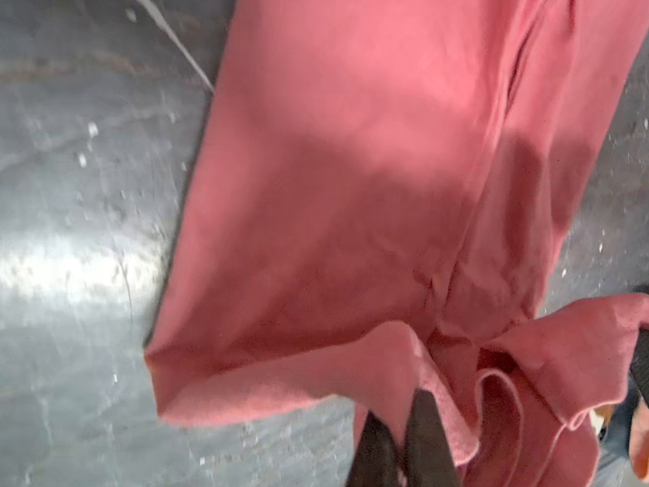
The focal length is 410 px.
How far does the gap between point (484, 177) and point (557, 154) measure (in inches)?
2.83

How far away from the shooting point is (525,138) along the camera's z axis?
20.9 cm

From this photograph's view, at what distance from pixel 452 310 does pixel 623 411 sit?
347mm

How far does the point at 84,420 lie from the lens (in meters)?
0.186

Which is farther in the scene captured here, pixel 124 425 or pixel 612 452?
pixel 612 452

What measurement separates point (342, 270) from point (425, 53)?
0.097 meters

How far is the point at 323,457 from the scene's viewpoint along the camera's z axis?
265 millimetres

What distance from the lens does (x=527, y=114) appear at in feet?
0.663

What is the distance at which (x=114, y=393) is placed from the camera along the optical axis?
18.5cm

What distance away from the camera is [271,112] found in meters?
0.152

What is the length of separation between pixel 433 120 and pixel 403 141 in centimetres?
1.7

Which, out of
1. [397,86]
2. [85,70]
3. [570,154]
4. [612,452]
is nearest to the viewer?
[85,70]

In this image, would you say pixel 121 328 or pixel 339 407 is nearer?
pixel 121 328

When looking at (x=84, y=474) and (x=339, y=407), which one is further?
(x=339, y=407)

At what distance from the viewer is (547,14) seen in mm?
175

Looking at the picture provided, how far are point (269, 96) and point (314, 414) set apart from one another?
0.549 feet

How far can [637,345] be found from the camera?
0.575 feet

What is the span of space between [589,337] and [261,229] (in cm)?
14.7

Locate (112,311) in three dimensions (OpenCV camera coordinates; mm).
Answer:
(-74, 21, 169)

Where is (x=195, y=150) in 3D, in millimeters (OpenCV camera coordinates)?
(-44, -32, 154)

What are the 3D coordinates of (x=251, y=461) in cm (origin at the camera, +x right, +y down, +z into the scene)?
(-3.4, 10.3, 23.8)

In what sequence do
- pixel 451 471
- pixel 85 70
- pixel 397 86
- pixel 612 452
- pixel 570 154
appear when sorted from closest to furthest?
pixel 451 471 < pixel 85 70 < pixel 397 86 < pixel 570 154 < pixel 612 452

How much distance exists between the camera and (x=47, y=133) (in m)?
0.136
